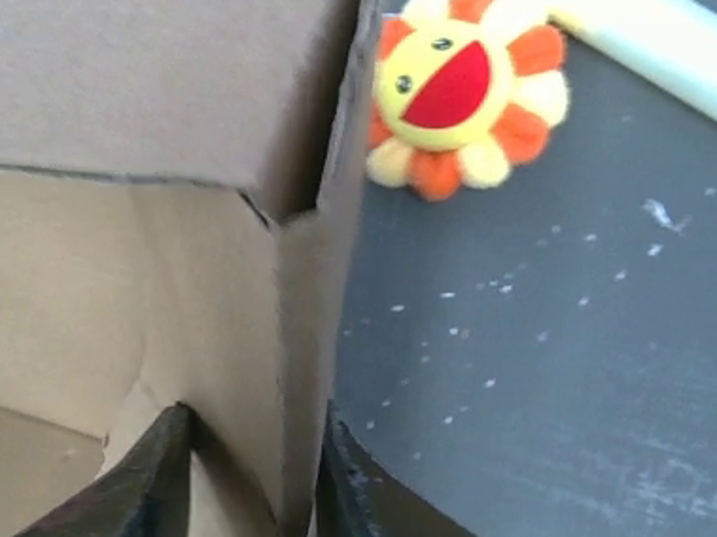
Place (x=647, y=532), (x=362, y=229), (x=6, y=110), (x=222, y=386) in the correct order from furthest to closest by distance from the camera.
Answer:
(x=362, y=229), (x=647, y=532), (x=222, y=386), (x=6, y=110)

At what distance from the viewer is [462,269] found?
0.235 m

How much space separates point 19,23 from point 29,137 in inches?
0.82

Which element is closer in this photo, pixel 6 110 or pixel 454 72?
pixel 6 110

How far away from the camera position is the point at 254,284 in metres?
0.094

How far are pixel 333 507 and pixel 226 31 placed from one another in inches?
2.55

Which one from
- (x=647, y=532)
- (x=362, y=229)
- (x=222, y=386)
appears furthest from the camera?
(x=362, y=229)

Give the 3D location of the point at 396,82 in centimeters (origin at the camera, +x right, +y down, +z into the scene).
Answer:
(1.1, -5.6, 23.1)

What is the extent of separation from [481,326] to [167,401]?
109 mm

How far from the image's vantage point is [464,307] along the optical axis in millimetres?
233

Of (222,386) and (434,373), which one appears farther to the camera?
(434,373)

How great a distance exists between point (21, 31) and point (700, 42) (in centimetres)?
19.1

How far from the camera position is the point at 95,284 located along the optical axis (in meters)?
0.180

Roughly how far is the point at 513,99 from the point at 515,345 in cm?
7.2

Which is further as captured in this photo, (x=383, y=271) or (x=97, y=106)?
(x=383, y=271)

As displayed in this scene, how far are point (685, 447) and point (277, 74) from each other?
0.585ft

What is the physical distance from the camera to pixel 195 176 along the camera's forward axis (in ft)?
0.269

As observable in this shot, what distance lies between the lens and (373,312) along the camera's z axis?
0.238 meters

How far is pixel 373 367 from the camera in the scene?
23.5 centimetres

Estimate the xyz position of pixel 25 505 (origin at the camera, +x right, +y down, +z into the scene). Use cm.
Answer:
(-10.9, 7.8, 22.8)

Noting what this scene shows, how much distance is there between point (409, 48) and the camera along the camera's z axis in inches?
9.12

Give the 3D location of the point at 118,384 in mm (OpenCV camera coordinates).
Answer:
(-70, 34, 210)

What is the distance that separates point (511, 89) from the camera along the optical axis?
223 millimetres
